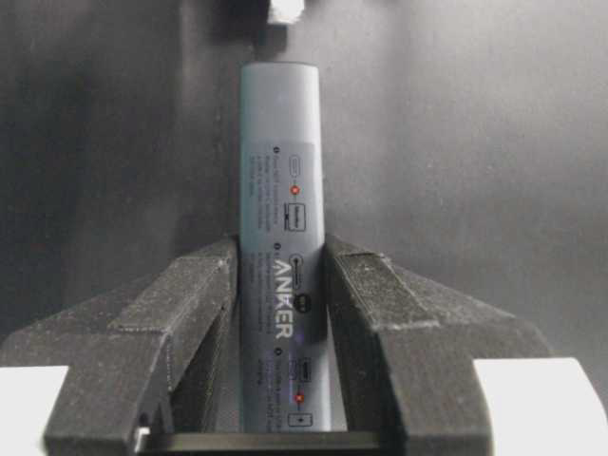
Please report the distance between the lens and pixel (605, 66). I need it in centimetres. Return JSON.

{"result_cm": 19.8}

